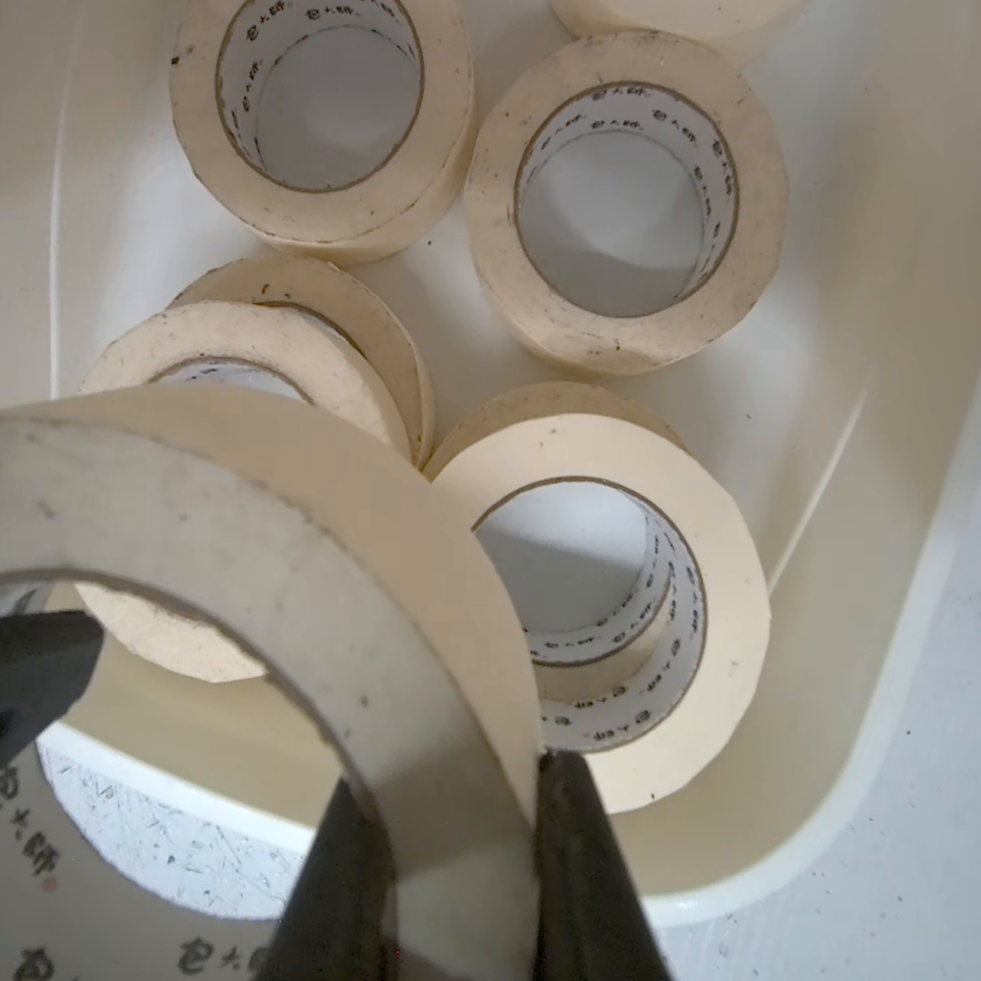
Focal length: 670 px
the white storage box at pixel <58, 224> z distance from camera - 10.7 inches.
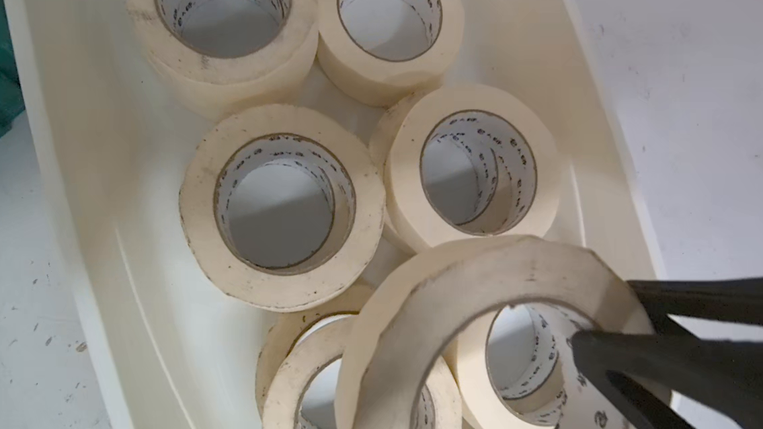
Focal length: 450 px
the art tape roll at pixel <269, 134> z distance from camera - 10.5 inches.
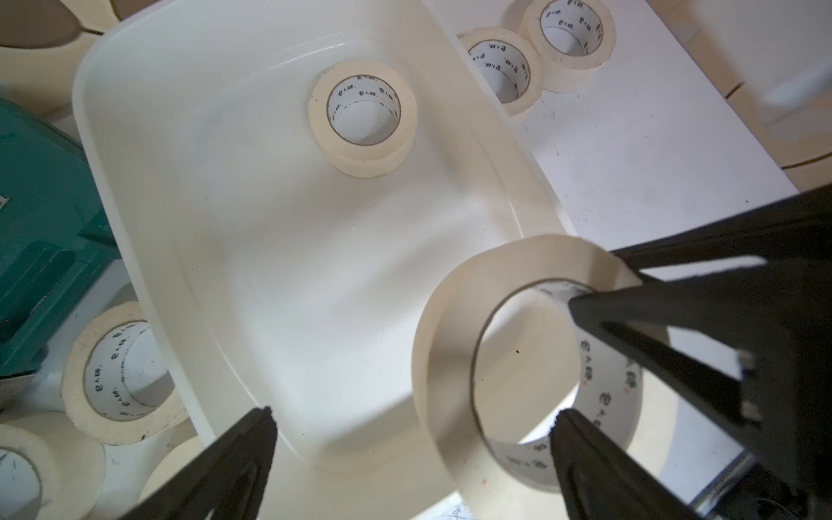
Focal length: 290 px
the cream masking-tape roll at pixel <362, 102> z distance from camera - 14.0 inches.
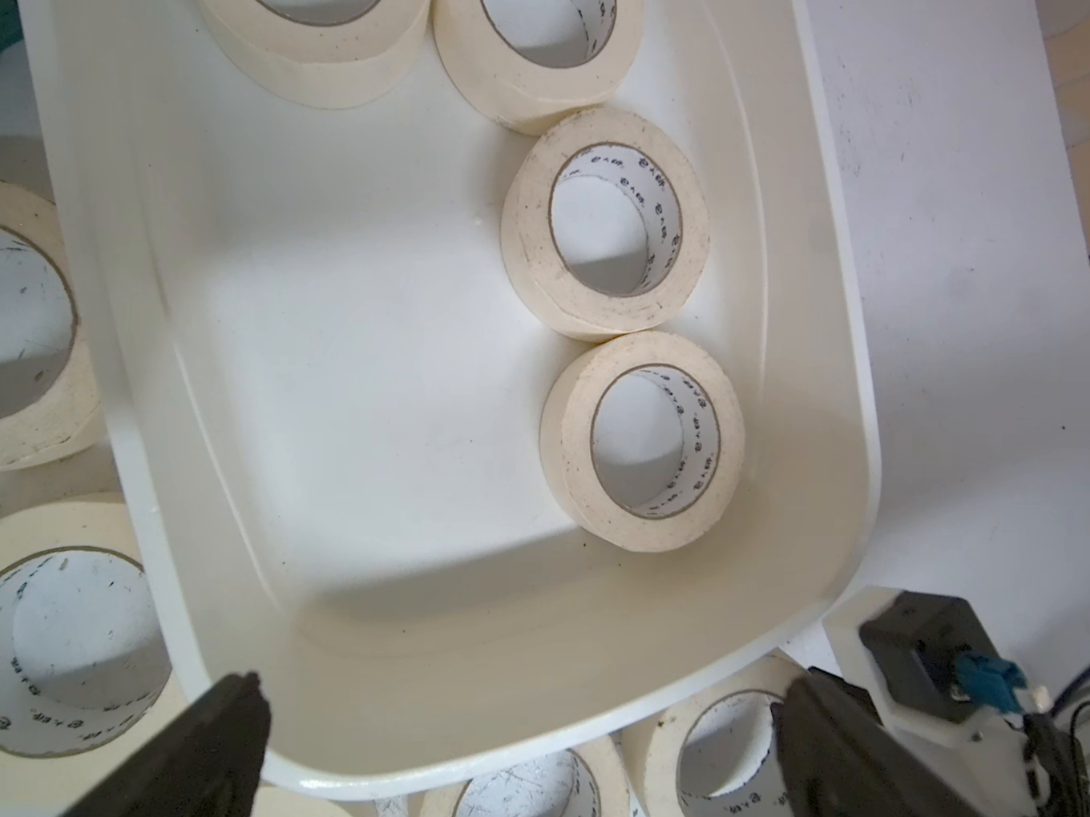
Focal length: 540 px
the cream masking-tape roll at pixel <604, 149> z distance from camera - 11.8 inches.
